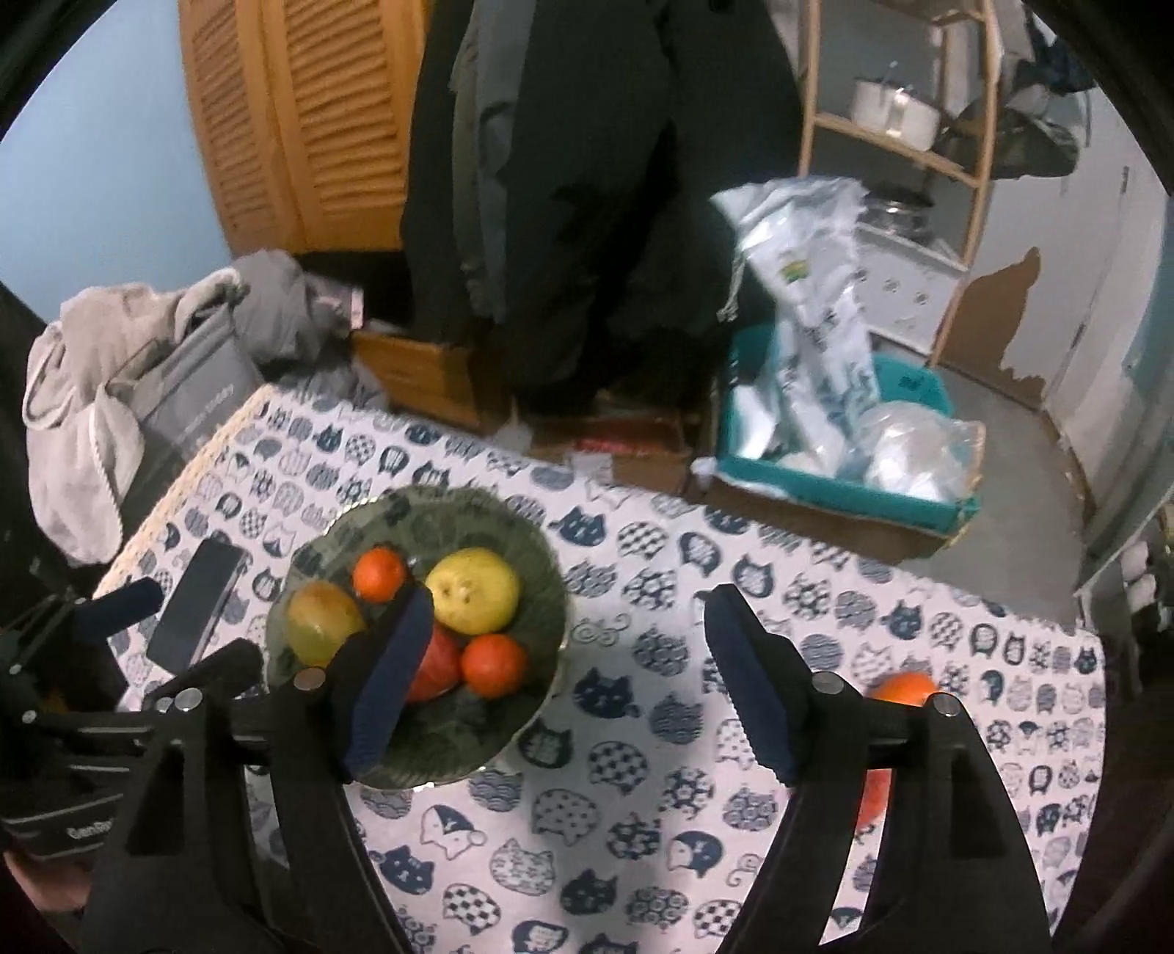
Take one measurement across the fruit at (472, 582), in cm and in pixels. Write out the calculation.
Real span ≈ 5.9 cm
Endpoints: (462, 549), (488, 633)
Span in pixels = √((488 - 462)² + (633 - 549)²) = 88 px
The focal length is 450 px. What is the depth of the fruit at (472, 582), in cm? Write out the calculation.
Depth = focal length × real span / span in pixels = 450 × 5.9 / 88 = 30.2 cm
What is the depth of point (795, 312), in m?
0.41
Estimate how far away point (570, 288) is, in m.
0.51
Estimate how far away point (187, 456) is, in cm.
46.6
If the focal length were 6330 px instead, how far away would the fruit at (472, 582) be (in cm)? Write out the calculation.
Depth = focal length × real span / span in pixels = 6330 × 5.9 / 88 = 424.4 cm
